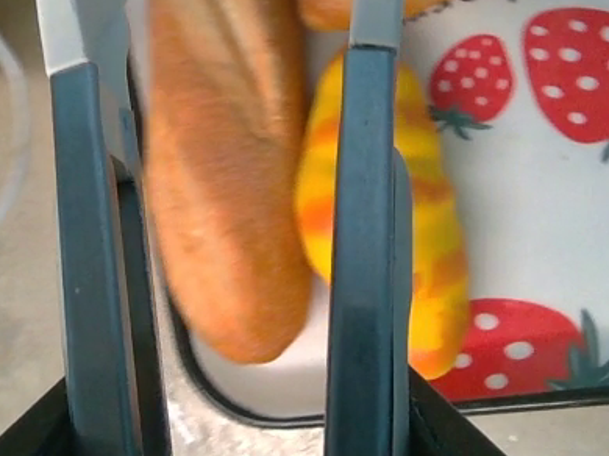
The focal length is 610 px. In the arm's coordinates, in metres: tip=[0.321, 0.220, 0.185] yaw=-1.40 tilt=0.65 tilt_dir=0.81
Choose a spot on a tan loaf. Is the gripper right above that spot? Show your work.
Tan loaf: at (222, 171)
Going straight down, the gripper lands at: (418, 269)
Offset right in the picture ≈ -0.062 m
Offset up in the picture ≈ 0.041 m
Picture right, in the arm's axes = (cos(yaw), sin(yaw)) = (cos(-1.40), sin(-1.40)) = (0.170, -0.985)
Picture up, in the arm's axes = (-sin(yaw), cos(yaw)) = (0.985, 0.170)
Move = offset right × picture right + offset up × picture up = -0.062 × (0.170, -0.985) + 0.041 × (0.985, 0.170) = (0.030, 0.068) m
Goal = tip + move = (0.321, 0.220) + (0.030, 0.068) = (0.351, 0.288) m
Length of the move = √(0.030² + 0.068²) = 0.074 m
Lined up (within 0.02 m)? 0.074 ≥ 0.02, so no
